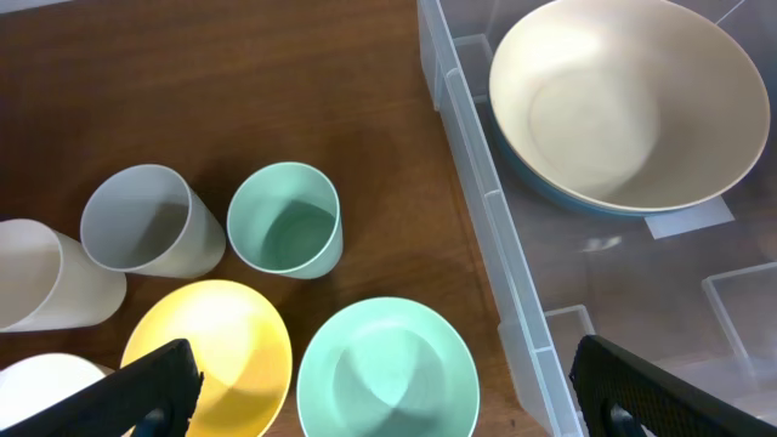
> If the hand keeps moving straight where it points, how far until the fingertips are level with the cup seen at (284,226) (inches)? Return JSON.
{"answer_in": 9.0}
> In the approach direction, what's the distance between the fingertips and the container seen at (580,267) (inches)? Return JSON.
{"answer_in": 8.1}
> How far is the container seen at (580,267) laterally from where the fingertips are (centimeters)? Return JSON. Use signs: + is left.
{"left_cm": -15.9}
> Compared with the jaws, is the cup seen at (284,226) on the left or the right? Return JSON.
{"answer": "left"}
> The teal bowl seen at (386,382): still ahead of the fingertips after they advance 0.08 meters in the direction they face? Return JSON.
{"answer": true}
